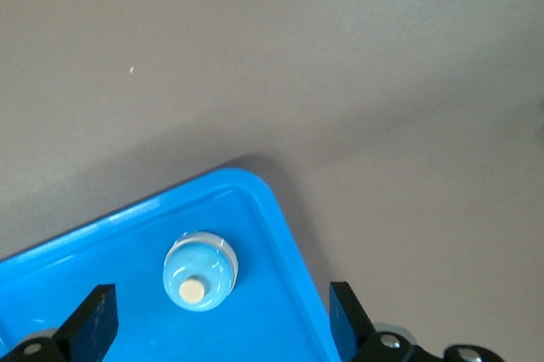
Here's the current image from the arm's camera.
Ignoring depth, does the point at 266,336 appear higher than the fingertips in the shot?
No.

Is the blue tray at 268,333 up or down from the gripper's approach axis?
To aim directly at the blue tray at 268,333, the end effector must shift, in its own frame, down.

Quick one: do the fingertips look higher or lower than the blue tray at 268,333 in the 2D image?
In the 2D image, the fingertips appear higher than the blue tray at 268,333.

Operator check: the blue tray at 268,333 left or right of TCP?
With respect to the fingers, the blue tray at 268,333 is located on the right.

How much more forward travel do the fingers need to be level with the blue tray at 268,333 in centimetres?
The forward distance from the fingertips along the approach axis to the blue tray at 268,333 is 15.4 centimeters.

